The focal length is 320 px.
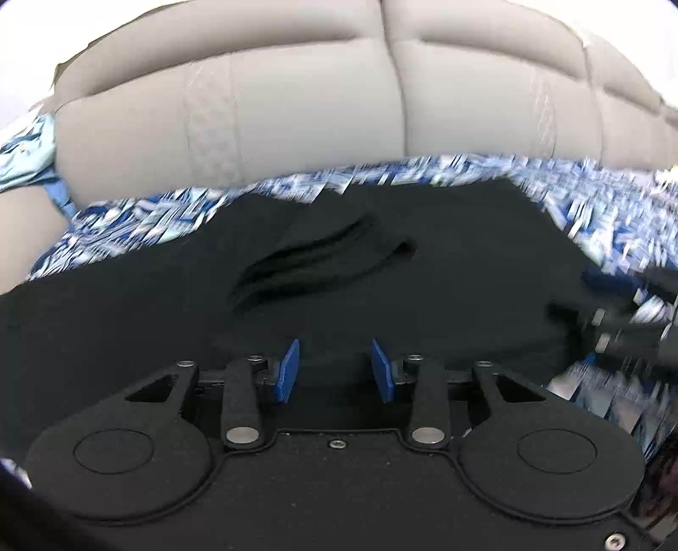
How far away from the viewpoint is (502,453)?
0.050 metres

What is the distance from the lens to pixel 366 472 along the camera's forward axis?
5.1 cm

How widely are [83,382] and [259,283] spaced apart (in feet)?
0.500

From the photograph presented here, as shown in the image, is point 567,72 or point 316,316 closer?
point 316,316

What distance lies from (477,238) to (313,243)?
0.148 m

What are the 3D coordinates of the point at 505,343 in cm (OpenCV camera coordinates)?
(11.1, 4.8, 18.3)

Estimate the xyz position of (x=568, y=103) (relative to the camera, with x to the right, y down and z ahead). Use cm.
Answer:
(55.7, -40.1, 52.3)

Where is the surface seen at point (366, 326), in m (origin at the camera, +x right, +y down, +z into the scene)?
(0.020, 0.036, 0.199)

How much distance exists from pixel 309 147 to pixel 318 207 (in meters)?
0.245

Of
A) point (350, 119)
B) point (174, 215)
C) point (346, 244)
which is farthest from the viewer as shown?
point (350, 119)

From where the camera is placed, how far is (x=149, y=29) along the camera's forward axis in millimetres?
358

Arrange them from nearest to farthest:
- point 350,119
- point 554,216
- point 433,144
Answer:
1. point 554,216
2. point 350,119
3. point 433,144

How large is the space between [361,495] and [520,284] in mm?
230

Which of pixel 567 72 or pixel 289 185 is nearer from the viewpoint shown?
pixel 289 185

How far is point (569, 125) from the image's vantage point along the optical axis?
0.538 meters

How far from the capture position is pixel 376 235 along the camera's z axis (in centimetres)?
26.4

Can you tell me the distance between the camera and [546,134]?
537 mm

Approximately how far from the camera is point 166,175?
0.450m

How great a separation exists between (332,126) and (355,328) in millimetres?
394

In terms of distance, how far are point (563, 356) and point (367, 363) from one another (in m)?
0.144

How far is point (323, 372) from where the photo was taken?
16.2 centimetres

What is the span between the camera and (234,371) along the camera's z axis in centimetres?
9.3
